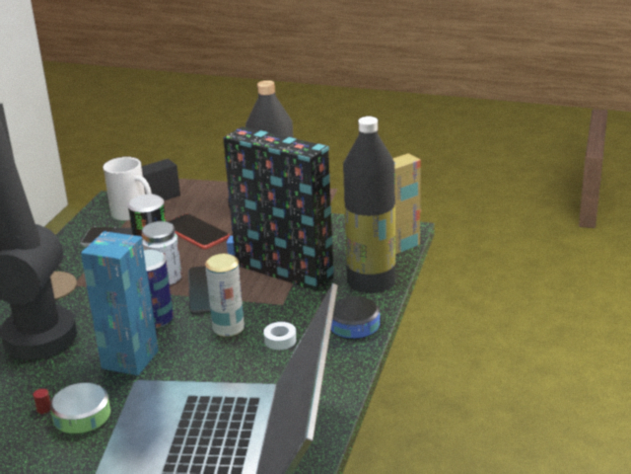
(1) Which is closer: the box at (162,179), the cylinder at (41,401)?
Solution: cylinder
(2) depth from camera for the phone at (198,231)
Measure in m.
Solution: 2.01
(3) Need depth of the spot at pixel (183,470) from the camera. Measure in m.
Solution: 1.40
(4) what depth is the spot at pixel (151,170) at
Measure in m.
Solution: 2.11
(5) distance camera the spot at pixel (133,446)
Measure in m.
Solution: 1.45
(6) depth from camera for the spot at pixel (482,31)
Measure in m.
Solution: 4.14
(7) Please report the distance between the lens and the spot at pixel (378,12). Measure in m.
Solution: 4.25
